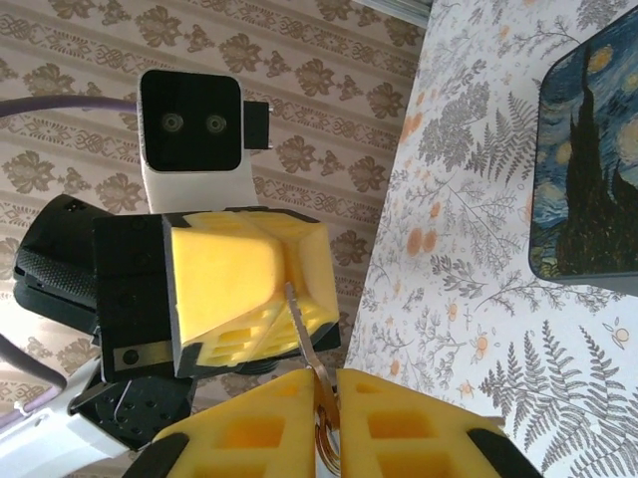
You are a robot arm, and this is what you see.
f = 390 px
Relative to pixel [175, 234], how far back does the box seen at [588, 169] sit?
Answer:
3.1 inches
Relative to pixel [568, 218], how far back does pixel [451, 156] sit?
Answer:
11.0 inches
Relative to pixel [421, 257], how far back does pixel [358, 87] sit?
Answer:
9.0 inches
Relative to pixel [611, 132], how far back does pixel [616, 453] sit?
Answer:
1.5 inches
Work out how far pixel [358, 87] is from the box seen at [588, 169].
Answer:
23.1 inches
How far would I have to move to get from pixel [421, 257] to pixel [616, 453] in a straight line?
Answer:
11.4 inches
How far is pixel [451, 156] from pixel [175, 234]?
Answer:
16.7 inches
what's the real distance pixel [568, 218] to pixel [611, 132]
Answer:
1.7 inches
